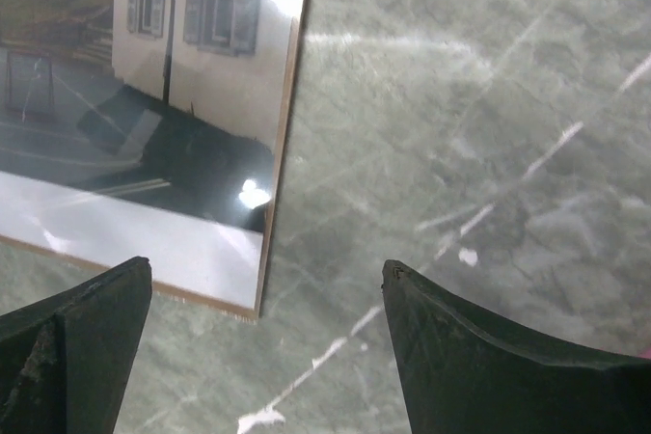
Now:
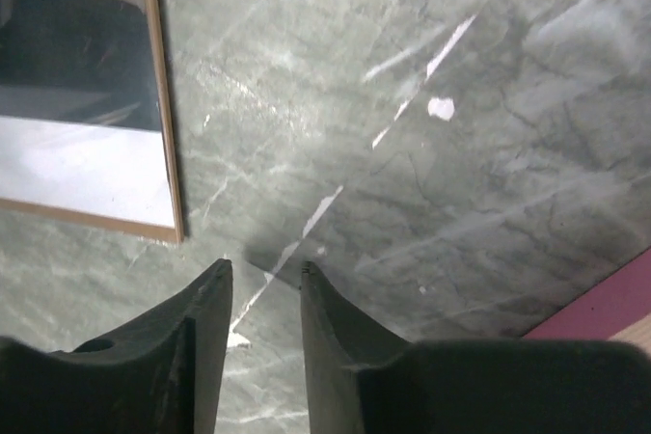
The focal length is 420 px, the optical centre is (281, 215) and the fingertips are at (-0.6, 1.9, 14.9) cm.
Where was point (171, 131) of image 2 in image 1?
[265, 239]
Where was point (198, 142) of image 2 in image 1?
[282, 250]
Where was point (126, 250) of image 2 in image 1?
[193, 325]
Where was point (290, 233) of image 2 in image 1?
[341, 330]
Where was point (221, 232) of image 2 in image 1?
[283, 321]
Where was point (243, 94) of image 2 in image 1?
[326, 223]
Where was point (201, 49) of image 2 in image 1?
[301, 188]
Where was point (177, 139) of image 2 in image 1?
[270, 246]
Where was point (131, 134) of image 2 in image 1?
[233, 235]
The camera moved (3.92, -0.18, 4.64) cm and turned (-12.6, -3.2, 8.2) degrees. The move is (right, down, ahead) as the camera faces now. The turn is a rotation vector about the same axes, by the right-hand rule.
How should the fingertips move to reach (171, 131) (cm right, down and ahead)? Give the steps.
Same point in image 1: (265, 239)
Lens distortion: small
Corrected for the turn = (265, 239) rotated by (12.6, 3.2, -8.2) degrees = (285, 147)
Parallax in x = 285 - 171 = 114 px
Pixels from centre = 285 - 281 = 4 px
Depth = (focal length × move right - pixels from centre × move ahead) / parallax = (420 × 3.92 - 4 × 4.64) / 114 = (1646.4 - 18.56) / 114 = 1627.84 / 114 = 14.3 cm
Right of the camera = (x - centre x) × depth / focal length = (171 - 281) × 14.3 / 420 = -3.7 cm
Down from the camera = (y - centre y) × depth / focal length = (131 - 215) × 14.3 / 420 = -2.9 cm
From the fingertips = (right, down, depth) - fingertips = (-3.7, -2.9, 14.3) - (-0.6, 1.9, 14.9) = (-3.1, -4.8, -0.6) cm
Between the fingers? no
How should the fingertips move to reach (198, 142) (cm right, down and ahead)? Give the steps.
Same point in image 1: (282, 250)
Lens distortion: small
Corrected for the turn = (282, 250) rotated by (12.6, 3.2, -8.2) degrees = (304, 155)
Parallax in x = 304 - 198 = 106 px
Pixels from centre = 304 - 281 = 23 px
Depth = (focal length × move right - pixels from centre × move ahead) / parallax = (420 × 3.92 - 23 × 4.64) / 106 = (1646.4 - 106.72) / 106 = 1539.68 / 106 = 14.5 cm
Right of the camera = (x - centre x) × depth / focal length = (198 - 281) × 14.5 / 420 = -2.9 cm
Down from the camera = (y - centre y) × depth / focal length = (142 - 215) × 14.5 / 420 = -2.5 cm
From the fingertips = (right, down, depth) - fingertips = (-2.9, -2.5, 14.5) - (-0.6, 1.9, 14.9) = (-2.3, -4.4, -0.4) cm
Between the fingers? no
